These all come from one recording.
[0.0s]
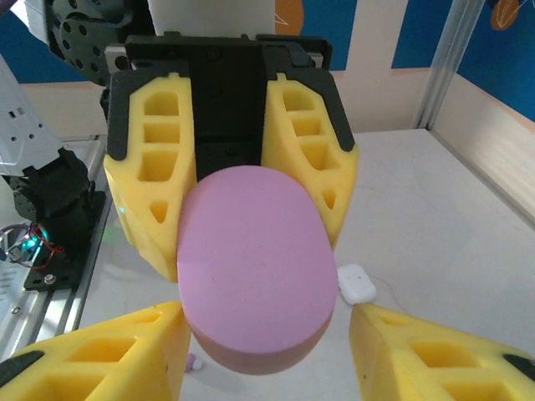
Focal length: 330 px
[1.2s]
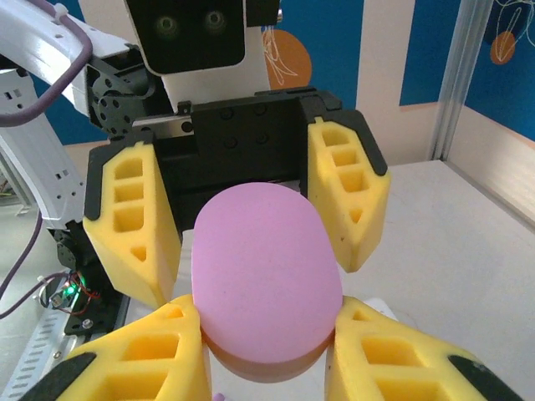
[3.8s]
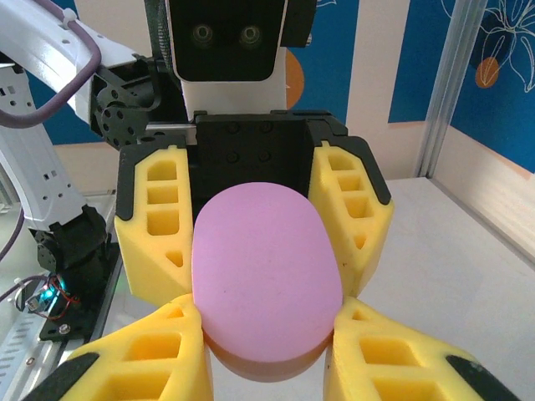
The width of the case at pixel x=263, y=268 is 3.8 cm.
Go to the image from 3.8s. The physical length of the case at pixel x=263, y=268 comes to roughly 5.6 cm.
